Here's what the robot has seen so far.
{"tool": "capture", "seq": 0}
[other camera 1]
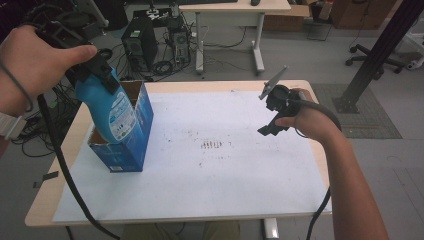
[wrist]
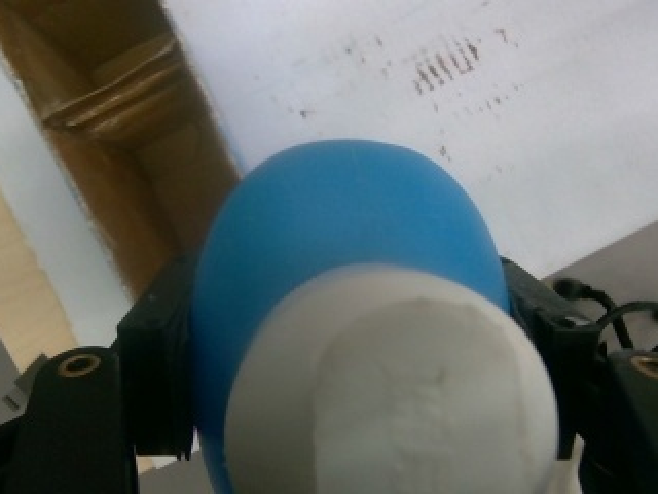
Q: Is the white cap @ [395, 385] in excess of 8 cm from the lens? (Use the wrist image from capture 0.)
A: nope
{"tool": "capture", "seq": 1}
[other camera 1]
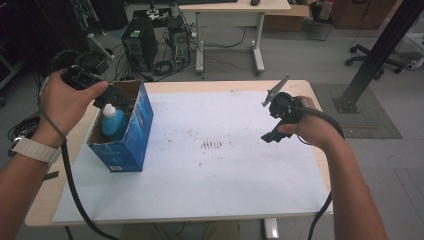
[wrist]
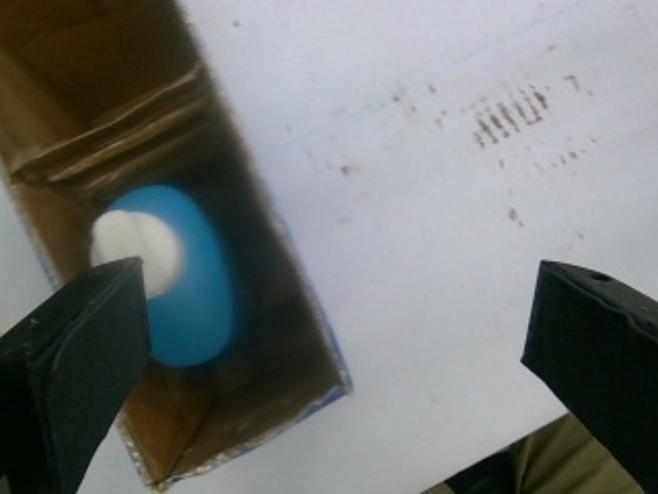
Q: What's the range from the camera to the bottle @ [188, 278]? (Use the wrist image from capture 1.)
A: roughly 17.6 cm
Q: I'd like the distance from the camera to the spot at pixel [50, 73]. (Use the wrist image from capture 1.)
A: roughly 27.4 cm
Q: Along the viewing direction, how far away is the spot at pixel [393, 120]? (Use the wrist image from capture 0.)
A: roughly 45.2 cm
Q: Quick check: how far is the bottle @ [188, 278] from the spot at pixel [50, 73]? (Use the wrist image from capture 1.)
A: roughly 20.2 cm
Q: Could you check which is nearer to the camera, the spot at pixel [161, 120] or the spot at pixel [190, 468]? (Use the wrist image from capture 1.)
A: the spot at pixel [190, 468]
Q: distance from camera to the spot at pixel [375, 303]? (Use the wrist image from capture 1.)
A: roughly 36.5 cm
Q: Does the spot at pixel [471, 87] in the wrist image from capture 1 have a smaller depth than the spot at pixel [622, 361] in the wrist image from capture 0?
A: nope
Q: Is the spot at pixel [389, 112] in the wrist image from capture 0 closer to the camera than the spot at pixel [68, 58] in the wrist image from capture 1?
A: nope
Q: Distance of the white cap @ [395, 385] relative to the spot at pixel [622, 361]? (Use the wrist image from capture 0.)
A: roughly 4.1 cm
